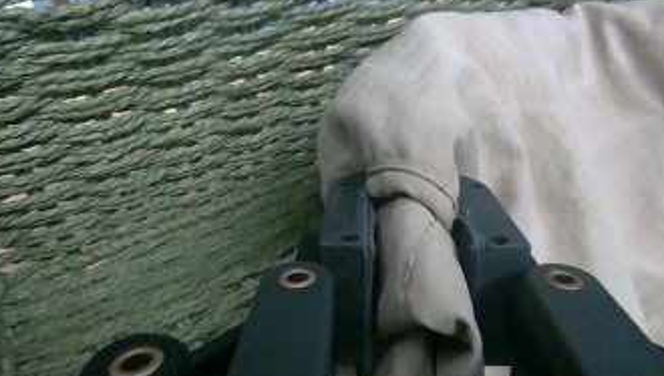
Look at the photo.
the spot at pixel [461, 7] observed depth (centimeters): 19.1
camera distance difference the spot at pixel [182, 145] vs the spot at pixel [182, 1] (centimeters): 3.5
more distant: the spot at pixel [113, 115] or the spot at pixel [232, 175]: spot at pixel [232, 175]
